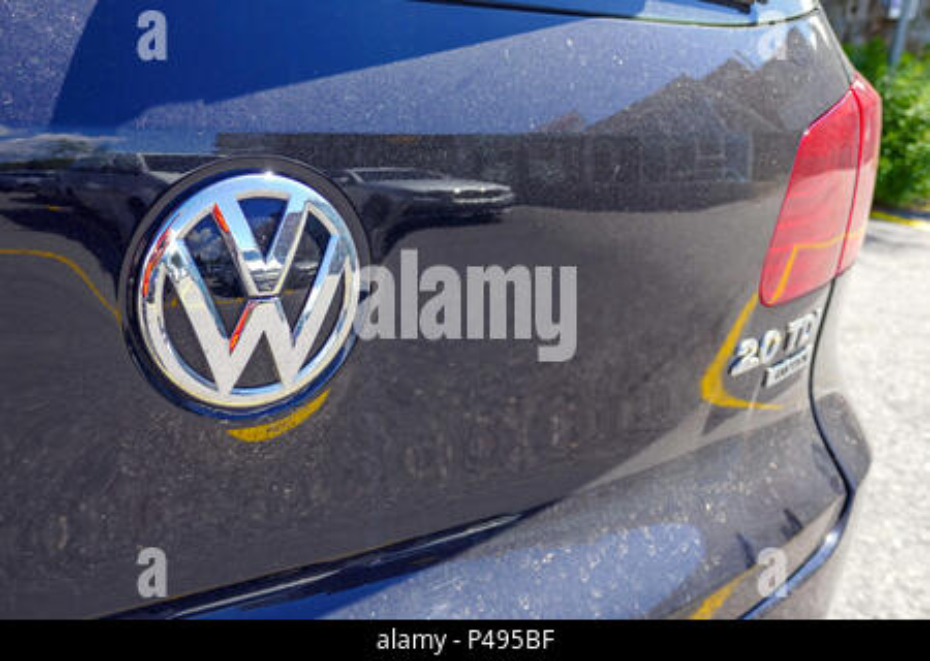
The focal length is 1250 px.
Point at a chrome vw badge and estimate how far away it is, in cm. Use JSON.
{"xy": [249, 292], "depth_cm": 64.1}
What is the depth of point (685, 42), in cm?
75.4
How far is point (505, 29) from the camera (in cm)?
70.3
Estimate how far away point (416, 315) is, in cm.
69.1
